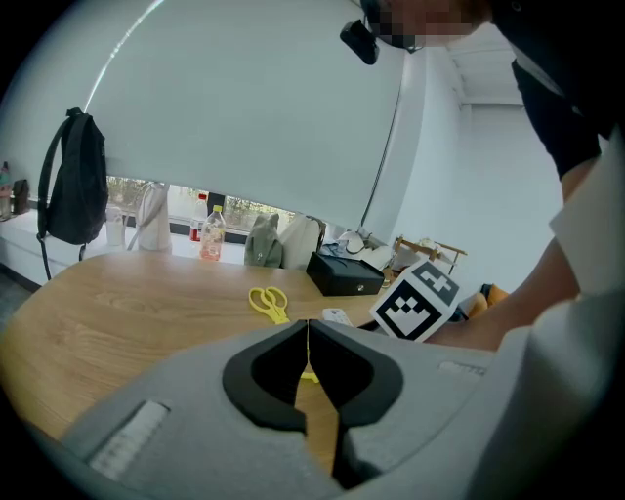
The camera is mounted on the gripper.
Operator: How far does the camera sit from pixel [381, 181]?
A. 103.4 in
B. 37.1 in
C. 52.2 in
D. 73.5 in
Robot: B. 37.1 in
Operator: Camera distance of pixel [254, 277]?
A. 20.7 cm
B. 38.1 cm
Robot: B. 38.1 cm
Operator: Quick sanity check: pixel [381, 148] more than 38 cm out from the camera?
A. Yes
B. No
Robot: A. Yes
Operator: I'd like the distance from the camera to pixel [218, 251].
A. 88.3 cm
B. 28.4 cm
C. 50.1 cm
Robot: C. 50.1 cm
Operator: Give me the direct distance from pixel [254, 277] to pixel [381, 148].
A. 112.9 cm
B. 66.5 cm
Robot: A. 112.9 cm
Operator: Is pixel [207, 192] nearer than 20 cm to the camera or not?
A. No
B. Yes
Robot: A. No
